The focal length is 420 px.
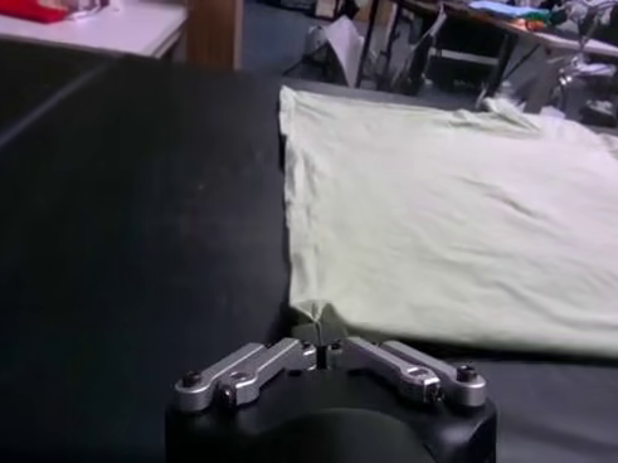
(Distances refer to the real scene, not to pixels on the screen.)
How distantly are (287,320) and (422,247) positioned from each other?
0.141 metres

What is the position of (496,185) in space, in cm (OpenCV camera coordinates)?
(20.0, -4.9, 44.5)

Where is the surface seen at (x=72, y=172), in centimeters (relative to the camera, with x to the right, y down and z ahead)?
(-20.4, -5.0, 35.0)

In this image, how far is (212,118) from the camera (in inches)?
18.93

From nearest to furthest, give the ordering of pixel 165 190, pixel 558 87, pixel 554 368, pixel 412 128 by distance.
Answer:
pixel 554 368 → pixel 165 190 → pixel 412 128 → pixel 558 87

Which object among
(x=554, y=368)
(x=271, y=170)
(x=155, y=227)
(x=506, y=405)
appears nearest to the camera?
(x=506, y=405)

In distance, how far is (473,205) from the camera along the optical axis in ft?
1.342

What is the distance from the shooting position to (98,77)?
52.5 cm

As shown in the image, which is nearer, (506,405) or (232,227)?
(506,405)

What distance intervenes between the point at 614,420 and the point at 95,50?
724 mm

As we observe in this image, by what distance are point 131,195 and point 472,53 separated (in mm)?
4125

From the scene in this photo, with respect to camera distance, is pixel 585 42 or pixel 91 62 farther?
pixel 585 42

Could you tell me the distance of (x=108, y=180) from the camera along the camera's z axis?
35.0 centimetres

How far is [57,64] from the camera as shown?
21.11 inches

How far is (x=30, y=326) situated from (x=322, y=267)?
18.4cm

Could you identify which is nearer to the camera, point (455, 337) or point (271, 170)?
point (455, 337)

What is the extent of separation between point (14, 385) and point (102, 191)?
177mm

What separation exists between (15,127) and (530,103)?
6.275ft

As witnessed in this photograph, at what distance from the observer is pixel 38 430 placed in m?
0.184

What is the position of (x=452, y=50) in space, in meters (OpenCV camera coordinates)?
(1.318, -1.659, 3.813)

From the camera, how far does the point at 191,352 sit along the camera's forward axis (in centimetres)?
23.0

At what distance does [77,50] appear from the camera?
0.592 metres

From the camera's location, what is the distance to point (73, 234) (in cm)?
29.0
